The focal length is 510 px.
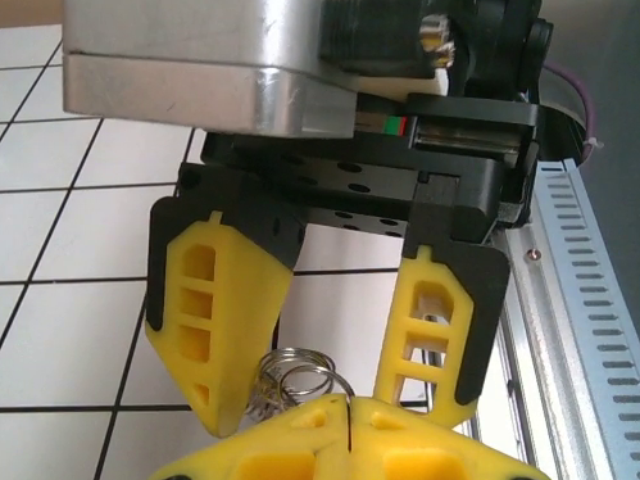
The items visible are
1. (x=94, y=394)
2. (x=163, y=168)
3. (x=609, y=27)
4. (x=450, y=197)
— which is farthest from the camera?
(x=609, y=27)

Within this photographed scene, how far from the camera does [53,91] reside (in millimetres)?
557

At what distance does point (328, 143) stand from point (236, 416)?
8.7 cm

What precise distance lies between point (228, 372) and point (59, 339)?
0.273m

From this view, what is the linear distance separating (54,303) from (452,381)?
0.350 metres

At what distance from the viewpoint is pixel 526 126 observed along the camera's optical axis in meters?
0.124

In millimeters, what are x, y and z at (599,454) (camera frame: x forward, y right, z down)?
(280, 158, 122)

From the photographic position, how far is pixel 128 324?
367 mm

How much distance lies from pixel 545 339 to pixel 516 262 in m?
0.062

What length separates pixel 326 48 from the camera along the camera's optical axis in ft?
0.248

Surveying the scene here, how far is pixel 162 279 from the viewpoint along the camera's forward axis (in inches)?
5.70

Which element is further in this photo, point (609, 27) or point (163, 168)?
point (609, 27)

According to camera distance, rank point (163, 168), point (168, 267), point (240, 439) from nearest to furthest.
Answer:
point (240, 439)
point (168, 267)
point (163, 168)

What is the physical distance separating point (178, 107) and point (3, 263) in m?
0.413

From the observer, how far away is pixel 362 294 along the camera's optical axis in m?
0.361

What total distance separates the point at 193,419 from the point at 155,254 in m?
0.208

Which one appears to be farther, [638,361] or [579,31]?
[579,31]

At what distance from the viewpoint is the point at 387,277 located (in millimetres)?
368

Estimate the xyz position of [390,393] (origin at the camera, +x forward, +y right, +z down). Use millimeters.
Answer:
(128, 18, 39)

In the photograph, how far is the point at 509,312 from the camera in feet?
1.115

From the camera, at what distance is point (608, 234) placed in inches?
14.57

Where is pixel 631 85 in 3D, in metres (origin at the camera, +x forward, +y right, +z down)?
(0.470, 0.298, -0.148)

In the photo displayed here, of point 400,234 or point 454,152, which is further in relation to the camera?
point 400,234
